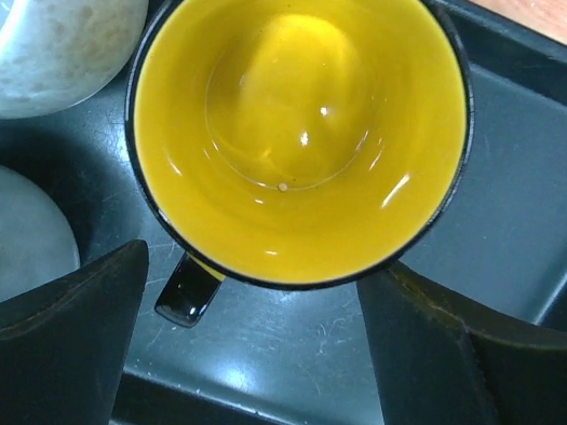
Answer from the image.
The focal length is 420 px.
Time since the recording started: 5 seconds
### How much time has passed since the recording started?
5 seconds

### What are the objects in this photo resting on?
They are resting on a dark tray with a raised edge.

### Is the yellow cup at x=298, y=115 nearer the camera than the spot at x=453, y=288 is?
yes

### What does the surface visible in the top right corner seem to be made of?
Wood, by its look

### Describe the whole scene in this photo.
A glossy yellow cup with a black rim and a black handle sits on a dark tray, seen from above. Two pale, rounded objects are partly visible at the left, and a bit of light brown surface shows in the top right corner. Two dark gripper fingers reach in from the bottom.

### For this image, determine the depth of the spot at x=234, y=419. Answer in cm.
23 centimeters

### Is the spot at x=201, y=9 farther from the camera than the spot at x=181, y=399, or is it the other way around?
the spot at x=181, y=399

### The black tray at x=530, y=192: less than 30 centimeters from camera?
yes

